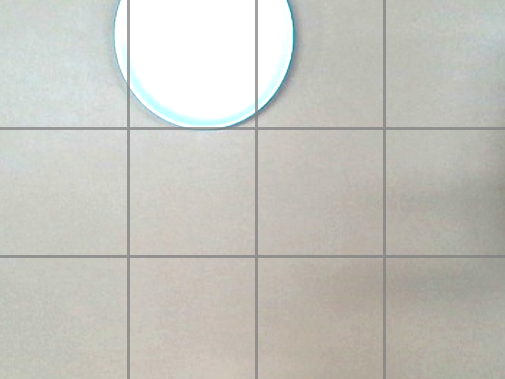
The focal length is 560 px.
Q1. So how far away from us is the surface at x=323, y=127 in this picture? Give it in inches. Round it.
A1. 24

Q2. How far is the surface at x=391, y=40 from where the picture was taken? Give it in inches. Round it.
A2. 24

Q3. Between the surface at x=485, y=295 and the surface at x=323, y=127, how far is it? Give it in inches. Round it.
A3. 10

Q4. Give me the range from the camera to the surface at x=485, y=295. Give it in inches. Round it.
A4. 25

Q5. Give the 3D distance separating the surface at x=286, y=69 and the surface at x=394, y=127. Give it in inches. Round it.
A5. 5

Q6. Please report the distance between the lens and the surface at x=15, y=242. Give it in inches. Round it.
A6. 26

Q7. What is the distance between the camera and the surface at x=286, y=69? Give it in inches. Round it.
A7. 24

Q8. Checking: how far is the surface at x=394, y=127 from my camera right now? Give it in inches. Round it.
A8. 24

